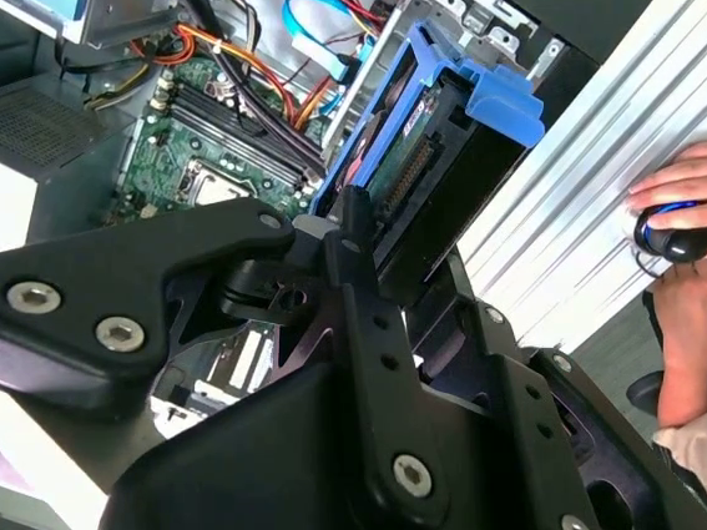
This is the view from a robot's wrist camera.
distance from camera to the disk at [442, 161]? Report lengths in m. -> It's about 0.128 m away.
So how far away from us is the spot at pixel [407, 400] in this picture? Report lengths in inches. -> About 3.0 in from the camera.
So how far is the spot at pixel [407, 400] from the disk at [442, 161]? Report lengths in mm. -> Around 71 mm, point to point.
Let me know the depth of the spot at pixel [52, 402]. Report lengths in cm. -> 6.6 cm, roughly.
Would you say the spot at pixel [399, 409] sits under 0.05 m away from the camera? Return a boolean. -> False
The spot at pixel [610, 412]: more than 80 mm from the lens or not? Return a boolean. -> True
